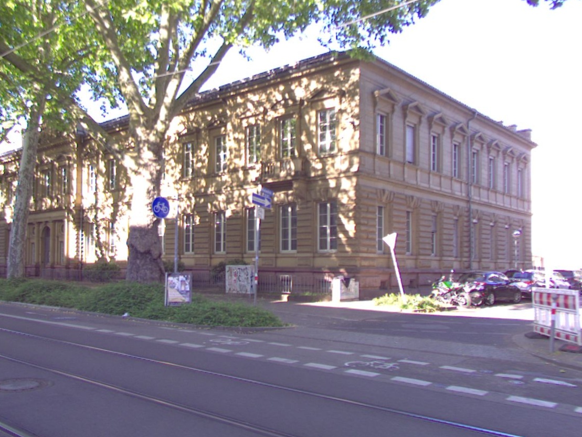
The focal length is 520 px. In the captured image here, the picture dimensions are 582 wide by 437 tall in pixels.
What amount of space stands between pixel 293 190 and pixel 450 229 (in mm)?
10035

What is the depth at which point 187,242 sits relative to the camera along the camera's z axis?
3078cm

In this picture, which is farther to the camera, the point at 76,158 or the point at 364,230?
the point at 76,158

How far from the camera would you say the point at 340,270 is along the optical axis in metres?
23.3

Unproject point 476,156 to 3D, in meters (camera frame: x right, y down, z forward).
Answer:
(11.21, -3.61, 33.99)

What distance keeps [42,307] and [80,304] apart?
2.21 m

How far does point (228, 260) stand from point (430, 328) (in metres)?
15.0

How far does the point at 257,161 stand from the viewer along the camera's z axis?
29267 mm

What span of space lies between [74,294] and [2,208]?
31.7 metres

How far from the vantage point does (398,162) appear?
25.9 metres

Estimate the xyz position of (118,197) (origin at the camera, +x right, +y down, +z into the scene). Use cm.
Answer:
(-1153, -139, 3394)

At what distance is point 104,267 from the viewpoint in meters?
30.9

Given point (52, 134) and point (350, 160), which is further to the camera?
point (52, 134)

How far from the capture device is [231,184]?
27.5m

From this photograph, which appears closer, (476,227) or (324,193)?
(324,193)

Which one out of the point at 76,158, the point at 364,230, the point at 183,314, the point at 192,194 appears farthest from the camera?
the point at 76,158

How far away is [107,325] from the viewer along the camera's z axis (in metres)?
12.4

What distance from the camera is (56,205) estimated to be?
3702 cm

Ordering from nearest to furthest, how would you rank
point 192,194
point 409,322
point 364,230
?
point 409,322 → point 364,230 → point 192,194

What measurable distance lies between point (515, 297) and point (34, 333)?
21.4 metres

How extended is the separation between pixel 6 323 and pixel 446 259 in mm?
23163

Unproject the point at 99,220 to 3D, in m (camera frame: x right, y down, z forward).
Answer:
(-13.23, 0.10, 34.93)

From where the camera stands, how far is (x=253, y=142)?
27068 millimetres
